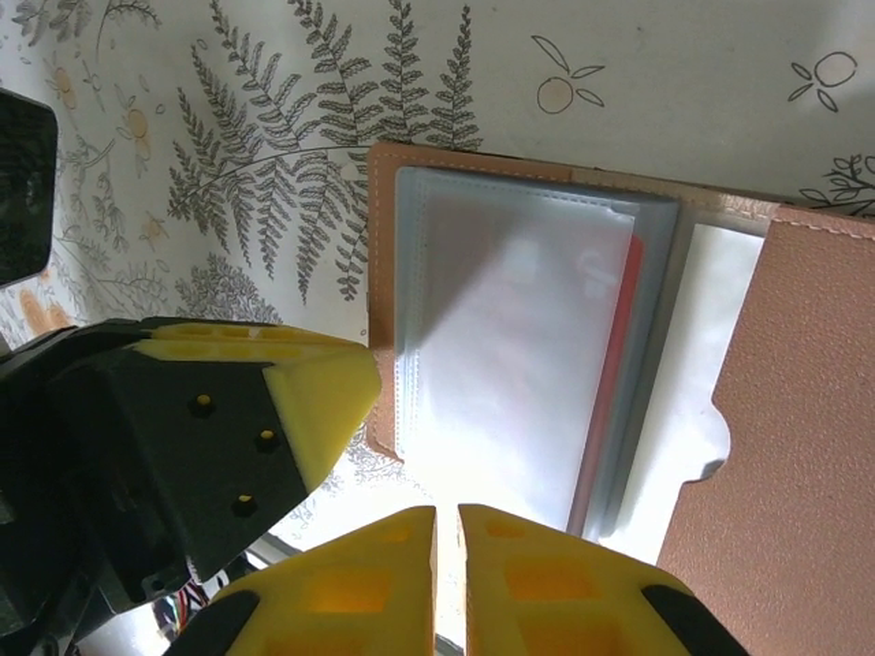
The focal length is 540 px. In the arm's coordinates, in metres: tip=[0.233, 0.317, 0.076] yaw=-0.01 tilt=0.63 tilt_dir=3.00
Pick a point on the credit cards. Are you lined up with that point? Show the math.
Credit cards: pixel (618, 342)
Spot straight below the gripper: (563, 413)
Error right in the picture ≈ 0.011 m
Error up in the picture ≈ 0.021 m
Picture right, in the arm's axes = (cos(yaw), sin(yaw)) = (cos(-0.01), sin(-0.01)) = (1.000, -0.010)
Picture up, in the arm's axes = (-sin(yaw), cos(yaw)) = (0.010, 1.000)
Move = error right · picture right + error up · picture up = 0.011 · (1.000, -0.010) + 0.021 · (0.010, 1.000) = (0.011, 0.021) m
New position = tip + move = (0.233, 0.317) + (0.011, 0.021) = (0.244, 0.338) m
Length of the move = √(0.011² + 0.021²) = 0.024 m
Lined up (within 0.02 m)? 0.024 ≥ 0.02, so no
